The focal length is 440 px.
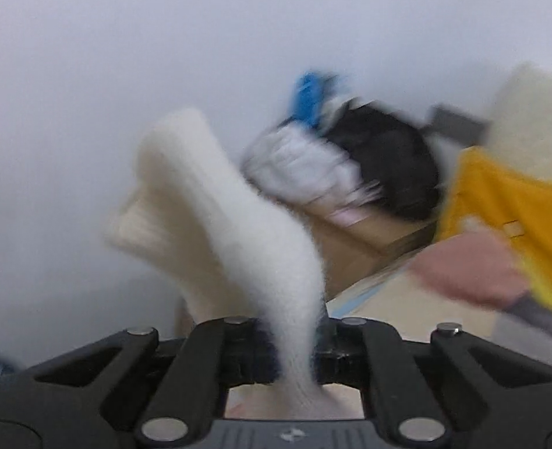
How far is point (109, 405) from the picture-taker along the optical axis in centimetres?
7.0

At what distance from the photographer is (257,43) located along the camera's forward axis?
0.947 m

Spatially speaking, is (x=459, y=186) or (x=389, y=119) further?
(x=389, y=119)

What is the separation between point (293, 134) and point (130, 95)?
41.1cm

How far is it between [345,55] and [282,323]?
3.987ft

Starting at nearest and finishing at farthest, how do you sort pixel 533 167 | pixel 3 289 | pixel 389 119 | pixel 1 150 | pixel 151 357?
pixel 151 357, pixel 1 150, pixel 3 289, pixel 533 167, pixel 389 119

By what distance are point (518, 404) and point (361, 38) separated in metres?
1.316

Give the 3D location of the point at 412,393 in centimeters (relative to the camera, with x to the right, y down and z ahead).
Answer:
(2.4, 3.1, 7.2)

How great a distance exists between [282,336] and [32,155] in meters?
0.731

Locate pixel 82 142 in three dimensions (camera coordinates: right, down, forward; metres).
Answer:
(-0.360, -0.147, 0.746)

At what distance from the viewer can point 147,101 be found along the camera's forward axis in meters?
0.810

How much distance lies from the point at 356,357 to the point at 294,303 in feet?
0.070

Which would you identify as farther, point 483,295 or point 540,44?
point 540,44

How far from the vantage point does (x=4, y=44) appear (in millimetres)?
553

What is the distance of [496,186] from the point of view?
89.6 centimetres

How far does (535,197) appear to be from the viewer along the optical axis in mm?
851

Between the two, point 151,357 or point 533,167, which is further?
point 533,167

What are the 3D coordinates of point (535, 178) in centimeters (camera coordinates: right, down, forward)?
(63.6, -10.5, 93.8)

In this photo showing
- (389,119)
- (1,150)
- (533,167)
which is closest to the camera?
(1,150)

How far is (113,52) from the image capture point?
0.709m

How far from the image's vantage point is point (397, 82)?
126.2 cm

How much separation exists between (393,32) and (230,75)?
2.025 feet

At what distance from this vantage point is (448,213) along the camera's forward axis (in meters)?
0.960
